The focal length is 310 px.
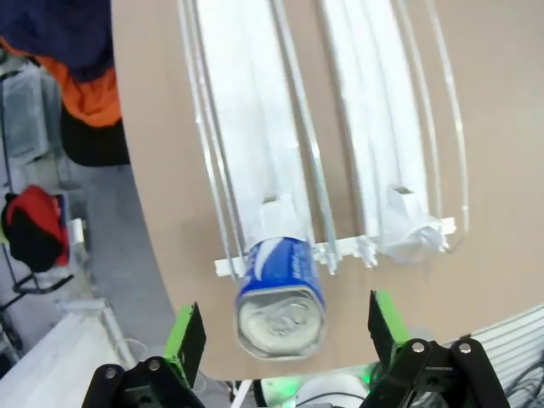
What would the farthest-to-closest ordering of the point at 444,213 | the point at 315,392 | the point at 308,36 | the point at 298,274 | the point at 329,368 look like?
1. the point at 315,392
2. the point at 329,368
3. the point at 444,213
4. the point at 308,36
5. the point at 298,274

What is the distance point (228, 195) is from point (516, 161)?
320mm

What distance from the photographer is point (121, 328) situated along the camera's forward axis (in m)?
1.390

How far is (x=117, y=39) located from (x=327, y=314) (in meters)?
0.366

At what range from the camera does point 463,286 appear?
31.0 cm

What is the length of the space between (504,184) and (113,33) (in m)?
0.451

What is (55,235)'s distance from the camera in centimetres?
104.1

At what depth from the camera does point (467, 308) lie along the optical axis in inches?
12.54

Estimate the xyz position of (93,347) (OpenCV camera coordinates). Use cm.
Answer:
(-89.3, 61.6, 121.7)

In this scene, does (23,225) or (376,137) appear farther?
(23,225)

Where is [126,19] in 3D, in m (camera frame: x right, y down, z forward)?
(-0.154, -0.204, 0.238)

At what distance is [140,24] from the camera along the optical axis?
0.790 ft

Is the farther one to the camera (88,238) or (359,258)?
(88,238)

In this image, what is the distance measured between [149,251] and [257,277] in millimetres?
1250

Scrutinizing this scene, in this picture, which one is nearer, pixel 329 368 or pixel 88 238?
pixel 329 368

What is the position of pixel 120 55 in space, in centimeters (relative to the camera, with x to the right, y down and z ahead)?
(-15.8, -16.5, 24.9)

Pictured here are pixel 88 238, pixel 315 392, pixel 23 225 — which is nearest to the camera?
pixel 315 392

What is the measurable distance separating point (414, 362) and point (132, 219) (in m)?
1.344

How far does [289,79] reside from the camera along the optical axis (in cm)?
25.5

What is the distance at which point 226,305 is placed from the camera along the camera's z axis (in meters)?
0.316

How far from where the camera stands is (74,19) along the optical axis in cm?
47.2

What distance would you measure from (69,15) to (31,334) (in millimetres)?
1951

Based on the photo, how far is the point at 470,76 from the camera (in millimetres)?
250
